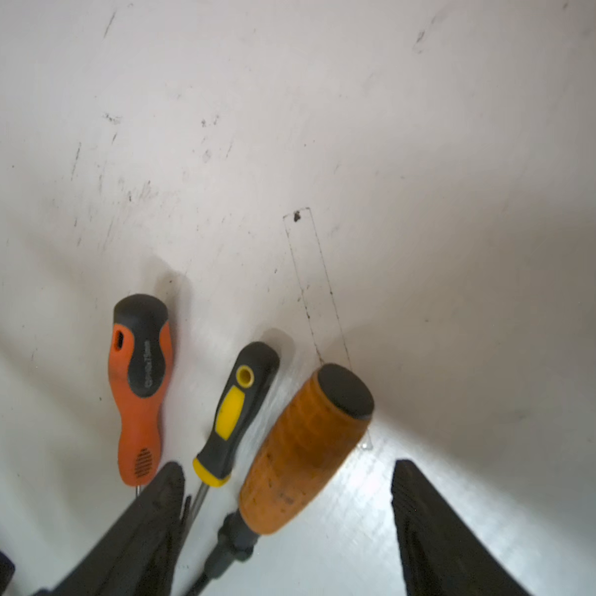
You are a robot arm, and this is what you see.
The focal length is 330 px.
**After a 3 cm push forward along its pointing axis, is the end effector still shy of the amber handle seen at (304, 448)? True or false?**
false

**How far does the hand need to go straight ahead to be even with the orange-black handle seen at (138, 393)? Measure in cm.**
4.9

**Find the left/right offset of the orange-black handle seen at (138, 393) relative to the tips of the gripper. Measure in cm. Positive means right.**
-6.3

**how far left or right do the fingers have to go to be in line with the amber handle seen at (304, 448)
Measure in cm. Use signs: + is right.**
0.7

